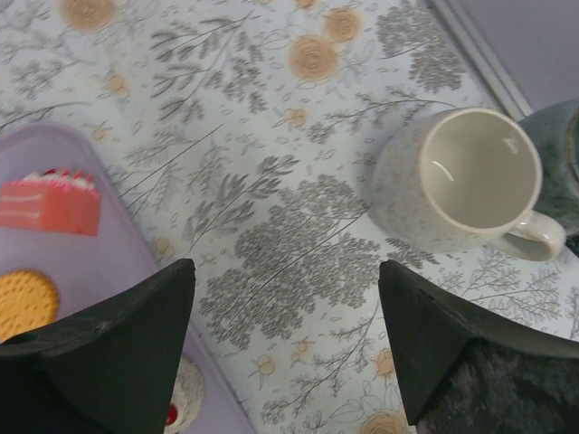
<question>With x set to the cream mug's center column, would img[:, x:] contain the biscuit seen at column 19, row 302's center?
(A) no
(B) yes</question>
<answer>(A) no</answer>
<question>To pass between the cream mug and the biscuit without going around either, which side of the cream mug should the fingers skim past, right or left?
(A) right
(B) left</question>
<answer>(B) left</answer>
<question>Measuring in pixels up from the bottom edge of the photo, is the biscuit at a greater height than the cream mug?
(A) no
(B) yes</question>
<answer>(A) no</answer>
